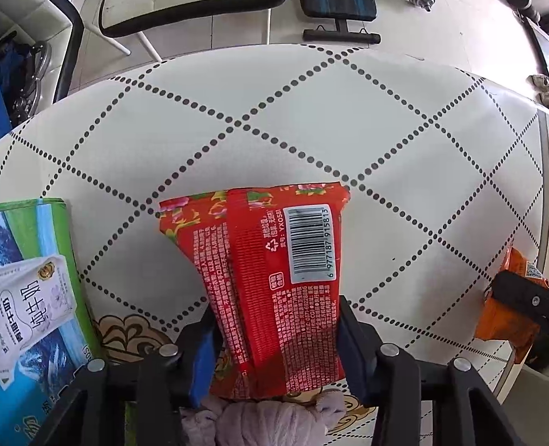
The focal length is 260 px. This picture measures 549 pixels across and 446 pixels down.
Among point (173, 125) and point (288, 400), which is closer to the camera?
point (173, 125)

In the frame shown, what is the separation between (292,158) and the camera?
0.112 metres

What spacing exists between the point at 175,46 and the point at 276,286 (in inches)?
41.16

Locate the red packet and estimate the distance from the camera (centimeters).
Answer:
(271, 280), 8.9 centimeters

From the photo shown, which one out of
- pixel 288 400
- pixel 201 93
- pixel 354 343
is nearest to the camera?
pixel 354 343

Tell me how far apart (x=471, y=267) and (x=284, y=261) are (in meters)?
0.131

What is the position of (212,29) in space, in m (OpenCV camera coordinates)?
(-0.239, -0.751, 0.750)

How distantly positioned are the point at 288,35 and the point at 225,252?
3.289ft

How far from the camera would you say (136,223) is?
0.112 metres

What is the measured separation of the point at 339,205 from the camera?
91 millimetres

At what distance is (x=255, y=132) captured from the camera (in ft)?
0.357

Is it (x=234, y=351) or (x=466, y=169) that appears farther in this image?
(x=466, y=169)

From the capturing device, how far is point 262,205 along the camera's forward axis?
8.9 cm

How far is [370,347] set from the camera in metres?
0.075

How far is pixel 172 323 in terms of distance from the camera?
121mm

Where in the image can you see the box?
[13,296]

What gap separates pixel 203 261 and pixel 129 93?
0.095 m

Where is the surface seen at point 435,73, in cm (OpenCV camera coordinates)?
(9.3, -8.8, 10.7)

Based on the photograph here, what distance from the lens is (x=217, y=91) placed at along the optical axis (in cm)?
10.5
